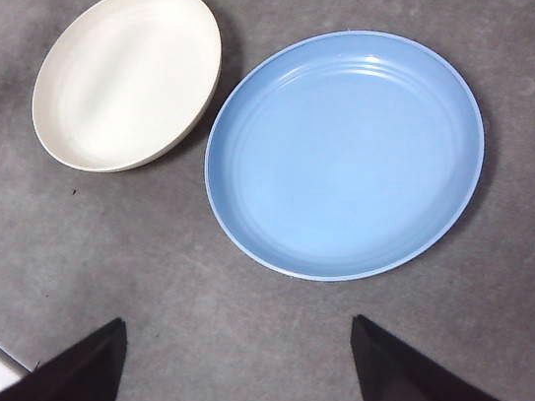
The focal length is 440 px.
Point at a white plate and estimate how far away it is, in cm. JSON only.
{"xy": [126, 83], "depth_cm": 43.8}
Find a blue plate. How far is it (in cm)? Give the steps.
Pixel: (345, 150)
Edges: (206, 156), (483, 156)
Size in pixels = 483 - 206 = 277 px
Real size ≈ 19.7 cm
Distance = focal length × real size / size in pixels = 440 × 19.7 / 277 = 31.3 cm
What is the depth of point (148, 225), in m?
0.39
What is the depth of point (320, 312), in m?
0.32
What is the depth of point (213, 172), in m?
0.36
